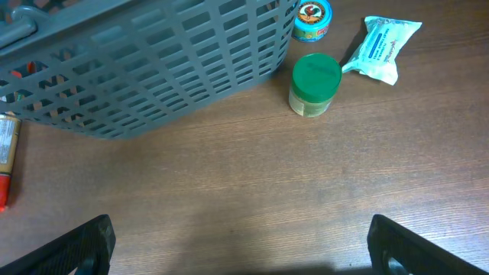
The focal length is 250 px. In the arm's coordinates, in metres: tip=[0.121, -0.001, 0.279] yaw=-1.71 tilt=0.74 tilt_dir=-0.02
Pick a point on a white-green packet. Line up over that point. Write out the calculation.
White-green packet: pixel (391, 31)
Where the gripper would land: (263, 217)
Offset right in the picture ≈ 0.214 m
Offset up in the picture ≈ 0.290 m
Picture right, in the arm's axes = (cos(yaw), sin(yaw)) = (cos(-1.71), sin(-1.71)) = (-0.139, -0.990)
Picture up, in the arm's axes = (-sin(yaw), cos(yaw)) = (0.990, -0.139)
Move = offset right × picture right + offset up × picture up = 0.214 × (-0.139, -0.990) + 0.290 × (0.990, -0.139) = (0.257, -0.252) m
Goal = tip + move = (0.121, -0.001) + (0.257, -0.252) = (0.378, -0.253) m
Length of the move = √(0.257² + (-0.252)²) = 0.360 m
Already lined up (within 0.02 m)? 0.360 ≥ 0.02, so no
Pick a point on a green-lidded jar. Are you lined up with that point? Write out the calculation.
Green-lidded jar: pixel (316, 73)
Where the gripper would land: (263, 217)
Offset right in the picture ≈ 0.078 m
Offset up in the picture ≈ 0.189 m
Picture right, in the arm's axes = (cos(yaw), sin(yaw)) = (cos(-1.71), sin(-1.71)) = (-0.139, -0.990)
Picture up, in the arm's axes = (-sin(yaw), cos(yaw)) = (0.990, -0.139)
Move = offset right × picture right + offset up × picture up = 0.078 × (-0.139, -0.990) + 0.189 × (0.990, -0.139) = (0.176, -0.103) m
Goal = tip + move = (0.121, -0.001) + (0.176, -0.103) = (0.297, -0.104) m
Length of the move = √(0.176² + (-0.103)²) = 0.204 m
Lined up (within 0.02 m)? 0.204 ≥ 0.02, so no
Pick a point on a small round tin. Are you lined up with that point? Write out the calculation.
Small round tin: pixel (315, 15)
Where the gripper would land: (263, 217)
Offset right in the picture ≈ 0.096 m
Offset up in the picture ≈ 0.333 m
Picture right, in the arm's axes = (cos(yaw), sin(yaw)) = (cos(-1.71), sin(-1.71)) = (-0.139, -0.990)
Picture up, in the arm's axes = (-sin(yaw), cos(yaw)) = (0.990, -0.139)
Move = offset right × picture right + offset up × picture up = 0.096 × (-0.139, -0.990) + 0.333 × (0.990, -0.139) = (0.316, -0.141) m
Goal = tip + move = (0.121, -0.001) + (0.316, -0.141) = (0.437, -0.142) m
Length of the move = √(0.316² + (-0.141)²) = 0.346 m
Lined up (within 0.02 m)? 0.346 ≥ 0.02, so no
